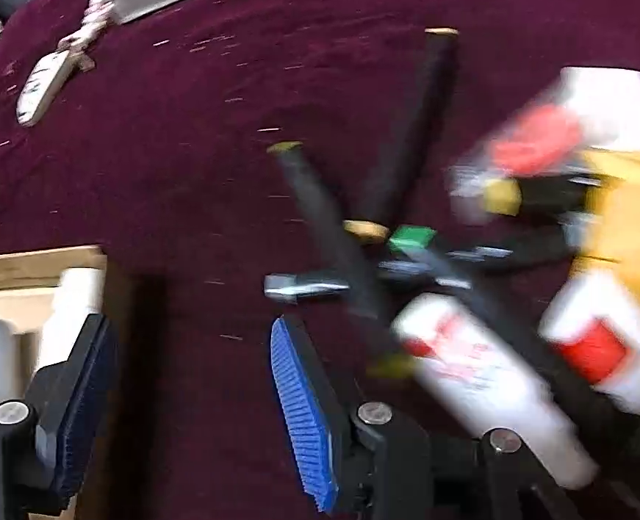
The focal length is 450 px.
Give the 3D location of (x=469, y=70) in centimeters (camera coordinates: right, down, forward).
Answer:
(9.5, -10.6, 24.3)

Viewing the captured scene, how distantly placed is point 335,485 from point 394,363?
3.51 inches

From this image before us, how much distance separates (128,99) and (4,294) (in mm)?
177

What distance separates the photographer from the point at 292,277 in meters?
0.210

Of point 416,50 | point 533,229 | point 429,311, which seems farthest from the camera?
point 416,50

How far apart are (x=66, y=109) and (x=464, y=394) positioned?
37.0 centimetres

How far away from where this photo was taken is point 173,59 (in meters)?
0.318

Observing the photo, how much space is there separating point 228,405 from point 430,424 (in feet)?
0.299

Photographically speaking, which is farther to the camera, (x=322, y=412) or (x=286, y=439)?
(x=286, y=439)

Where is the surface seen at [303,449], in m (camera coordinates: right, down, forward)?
(-0.001, 0.039, 0.088)

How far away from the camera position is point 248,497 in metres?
0.179

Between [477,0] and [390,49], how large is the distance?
81 mm

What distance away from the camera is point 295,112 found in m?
0.263

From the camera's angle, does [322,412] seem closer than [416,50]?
Yes

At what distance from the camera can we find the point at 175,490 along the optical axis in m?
0.186

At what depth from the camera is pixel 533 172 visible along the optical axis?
18.0 cm

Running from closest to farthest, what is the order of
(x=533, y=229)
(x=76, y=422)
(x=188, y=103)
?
(x=76, y=422)
(x=533, y=229)
(x=188, y=103)

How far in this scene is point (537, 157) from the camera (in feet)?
0.591

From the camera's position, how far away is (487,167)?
200 mm

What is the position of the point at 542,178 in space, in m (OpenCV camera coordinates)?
(0.097, -0.031, 0.175)

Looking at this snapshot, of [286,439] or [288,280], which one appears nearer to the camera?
[286,439]

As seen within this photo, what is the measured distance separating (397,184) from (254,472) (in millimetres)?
146

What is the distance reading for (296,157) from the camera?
0.233 metres
